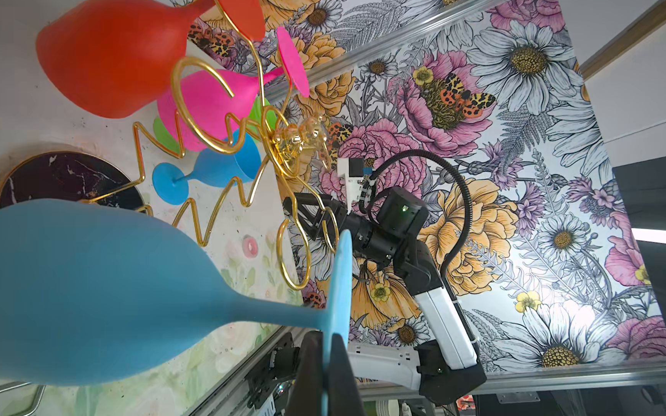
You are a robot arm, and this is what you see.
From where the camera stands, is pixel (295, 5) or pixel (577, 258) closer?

Pixel (295, 5) is closer.

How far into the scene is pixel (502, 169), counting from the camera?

It's about 78.7cm away.

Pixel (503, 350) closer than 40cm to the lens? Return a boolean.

false

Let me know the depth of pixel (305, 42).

I'd estimate 77.2cm.

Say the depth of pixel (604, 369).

Close to 71.5cm.

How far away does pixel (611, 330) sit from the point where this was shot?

Looks like 72.0cm.

